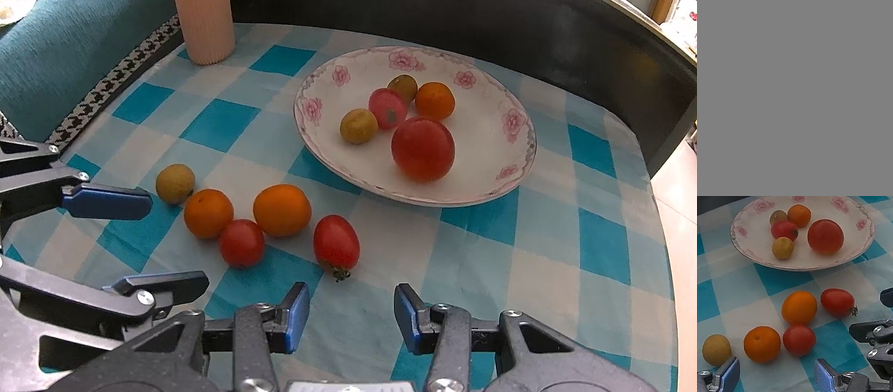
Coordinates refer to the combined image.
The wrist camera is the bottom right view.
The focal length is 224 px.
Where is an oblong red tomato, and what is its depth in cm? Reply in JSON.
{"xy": [837, 302], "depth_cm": 20.5}
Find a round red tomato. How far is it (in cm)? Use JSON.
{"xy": [798, 339], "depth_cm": 18.8}
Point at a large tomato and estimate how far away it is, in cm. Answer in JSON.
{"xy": [825, 237], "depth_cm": 23.5}
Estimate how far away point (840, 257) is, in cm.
25.0
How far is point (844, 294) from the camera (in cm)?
20.7
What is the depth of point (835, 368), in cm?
19.0
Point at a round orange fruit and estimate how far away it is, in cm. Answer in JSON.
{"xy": [762, 344], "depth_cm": 18.6}
